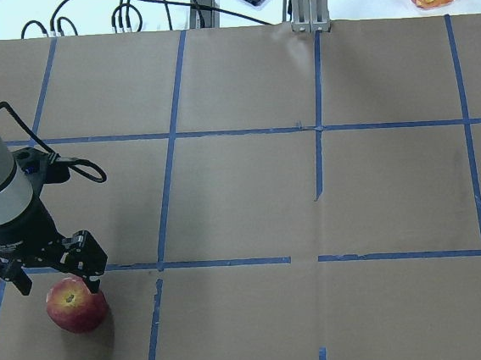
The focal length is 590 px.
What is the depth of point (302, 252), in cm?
89.1
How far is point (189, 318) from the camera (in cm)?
86.0
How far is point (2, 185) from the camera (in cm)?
59.2
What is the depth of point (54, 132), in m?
1.013
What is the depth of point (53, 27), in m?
1.170
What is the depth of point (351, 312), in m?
0.845
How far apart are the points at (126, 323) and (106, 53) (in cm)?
53.5
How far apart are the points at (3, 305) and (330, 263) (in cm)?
48.8
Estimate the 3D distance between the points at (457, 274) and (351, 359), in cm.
20.2
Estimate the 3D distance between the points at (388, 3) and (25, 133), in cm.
74.2
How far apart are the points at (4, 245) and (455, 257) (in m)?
0.591
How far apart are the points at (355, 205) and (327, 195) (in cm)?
4.8
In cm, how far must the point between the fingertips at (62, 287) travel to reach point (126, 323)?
11.4
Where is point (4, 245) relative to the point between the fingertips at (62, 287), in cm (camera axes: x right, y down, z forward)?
-0.7, -5.1, -13.5
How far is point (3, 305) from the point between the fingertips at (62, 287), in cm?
16.2
